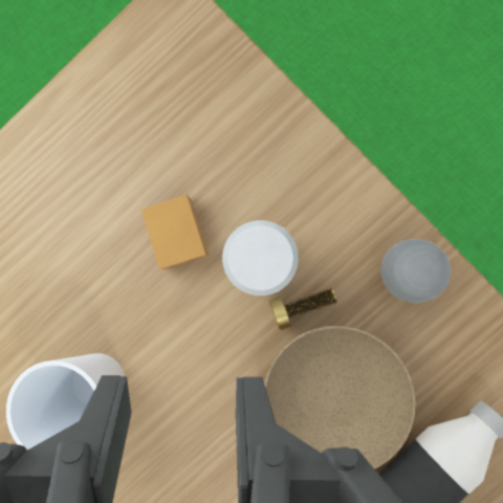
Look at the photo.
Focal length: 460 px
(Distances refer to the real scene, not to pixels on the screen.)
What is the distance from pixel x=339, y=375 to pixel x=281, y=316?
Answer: Approximately 8.4 centimetres
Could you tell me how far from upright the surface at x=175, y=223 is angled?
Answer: Approximately 90°
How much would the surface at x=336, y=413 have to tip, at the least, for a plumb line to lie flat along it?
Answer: Approximately 90°
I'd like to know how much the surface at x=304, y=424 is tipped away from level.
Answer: Approximately 32°
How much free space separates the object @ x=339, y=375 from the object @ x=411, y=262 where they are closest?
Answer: Approximately 4.1 centimetres
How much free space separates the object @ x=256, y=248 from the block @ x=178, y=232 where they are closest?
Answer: Approximately 2.5 centimetres
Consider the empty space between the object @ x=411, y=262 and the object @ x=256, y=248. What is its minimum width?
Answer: Approximately 8.1 centimetres
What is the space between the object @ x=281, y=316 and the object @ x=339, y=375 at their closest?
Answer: Approximately 1.2 centimetres
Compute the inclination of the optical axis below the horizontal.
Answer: Approximately 88°
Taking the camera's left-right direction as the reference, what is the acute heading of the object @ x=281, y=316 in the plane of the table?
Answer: Approximately 20°
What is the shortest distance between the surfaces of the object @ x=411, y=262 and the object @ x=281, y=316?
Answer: Approximately 4.4 centimetres
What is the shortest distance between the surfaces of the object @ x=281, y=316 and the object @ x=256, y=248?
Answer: Approximately 1.2 centimetres
